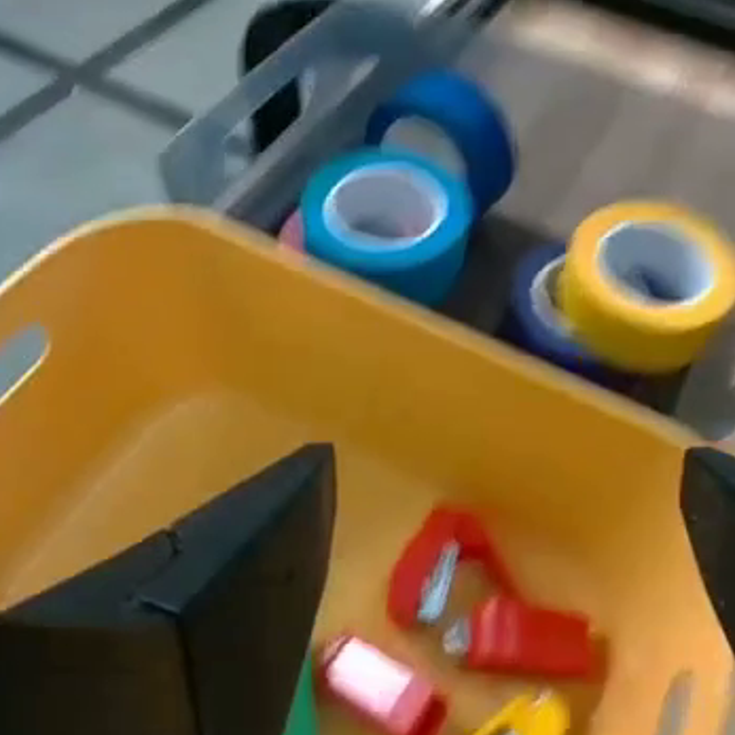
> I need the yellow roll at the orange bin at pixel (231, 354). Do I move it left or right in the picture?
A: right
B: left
B
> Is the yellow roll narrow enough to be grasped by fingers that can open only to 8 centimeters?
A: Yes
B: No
A
